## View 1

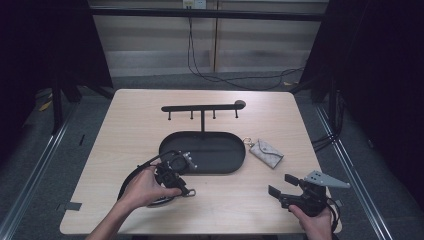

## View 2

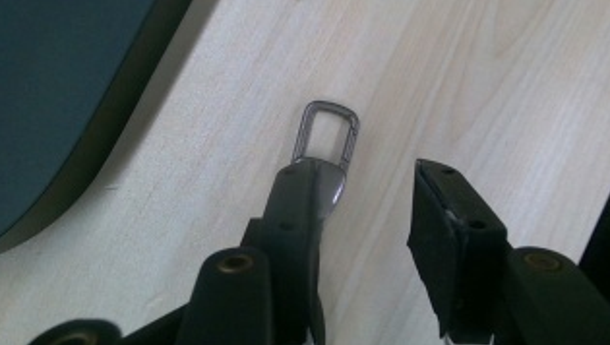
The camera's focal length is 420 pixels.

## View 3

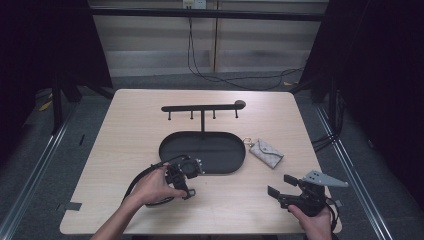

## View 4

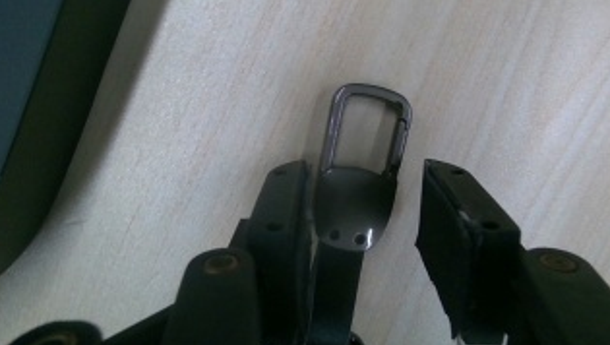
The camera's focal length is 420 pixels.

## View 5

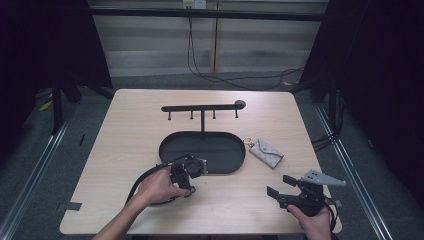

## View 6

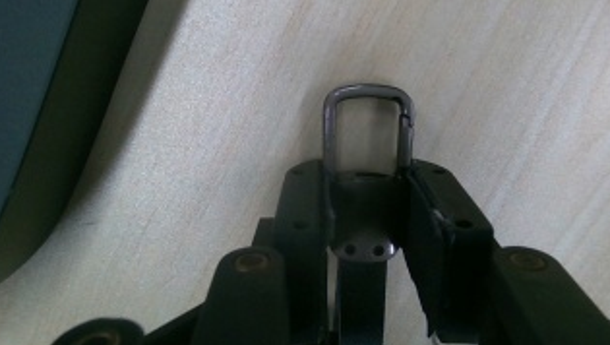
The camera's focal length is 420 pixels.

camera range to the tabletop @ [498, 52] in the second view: 6.4 inches
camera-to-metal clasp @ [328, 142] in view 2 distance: 6.3 inches
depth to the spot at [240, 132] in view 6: 4.1 inches
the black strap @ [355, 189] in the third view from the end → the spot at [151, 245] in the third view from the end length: 2.3 inches
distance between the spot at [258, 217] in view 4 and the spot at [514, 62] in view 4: 3.3 inches
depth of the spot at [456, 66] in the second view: 6.4 inches
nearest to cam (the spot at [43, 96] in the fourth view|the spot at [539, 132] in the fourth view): the spot at [43, 96] in the fourth view
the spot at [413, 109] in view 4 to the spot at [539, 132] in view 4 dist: 1.5 inches
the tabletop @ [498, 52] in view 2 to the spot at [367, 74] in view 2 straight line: 2.1 inches
